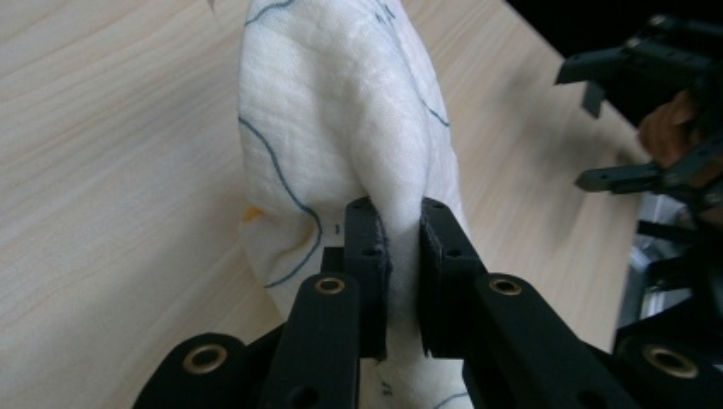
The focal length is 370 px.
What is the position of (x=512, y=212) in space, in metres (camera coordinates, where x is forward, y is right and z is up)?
(0.258, 0.105, -0.005)

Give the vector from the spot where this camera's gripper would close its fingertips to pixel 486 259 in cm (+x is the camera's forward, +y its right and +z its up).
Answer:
(11.9, 6.9, -2.7)

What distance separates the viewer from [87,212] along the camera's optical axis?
0.155m

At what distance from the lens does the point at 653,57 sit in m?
0.241

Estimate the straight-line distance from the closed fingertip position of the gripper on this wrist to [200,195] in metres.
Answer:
0.107

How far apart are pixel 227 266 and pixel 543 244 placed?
0.209 meters

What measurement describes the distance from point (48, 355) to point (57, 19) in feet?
0.505

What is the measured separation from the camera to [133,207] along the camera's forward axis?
16.3 cm

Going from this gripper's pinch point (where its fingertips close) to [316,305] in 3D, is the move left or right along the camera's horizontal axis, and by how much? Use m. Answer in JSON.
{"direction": "left", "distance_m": 0.018}

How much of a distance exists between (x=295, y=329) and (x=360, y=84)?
62mm

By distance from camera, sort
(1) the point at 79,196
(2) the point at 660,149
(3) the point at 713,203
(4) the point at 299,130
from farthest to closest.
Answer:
(2) the point at 660,149 > (3) the point at 713,203 > (1) the point at 79,196 > (4) the point at 299,130

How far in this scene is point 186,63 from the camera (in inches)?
7.75

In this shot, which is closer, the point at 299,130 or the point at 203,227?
the point at 299,130

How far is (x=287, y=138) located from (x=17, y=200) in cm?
12.5

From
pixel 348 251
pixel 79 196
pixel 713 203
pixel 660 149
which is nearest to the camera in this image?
pixel 348 251

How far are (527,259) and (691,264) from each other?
219 mm

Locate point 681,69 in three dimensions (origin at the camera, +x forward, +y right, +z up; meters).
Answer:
(0.235, 0.205, 0.087)

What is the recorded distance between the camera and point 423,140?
0.097 meters

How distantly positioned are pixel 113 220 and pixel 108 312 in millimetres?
38

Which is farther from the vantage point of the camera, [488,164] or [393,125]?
[488,164]

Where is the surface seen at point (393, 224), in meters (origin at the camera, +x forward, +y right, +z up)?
(0.092, 0.008, -0.005)

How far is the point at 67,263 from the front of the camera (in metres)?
0.146

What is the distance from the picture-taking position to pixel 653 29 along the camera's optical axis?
0.251 m

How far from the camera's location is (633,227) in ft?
1.013

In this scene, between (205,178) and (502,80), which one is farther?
(502,80)

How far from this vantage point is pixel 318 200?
0.367ft

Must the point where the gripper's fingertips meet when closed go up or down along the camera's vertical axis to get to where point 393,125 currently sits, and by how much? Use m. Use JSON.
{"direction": "up", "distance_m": 0.027}
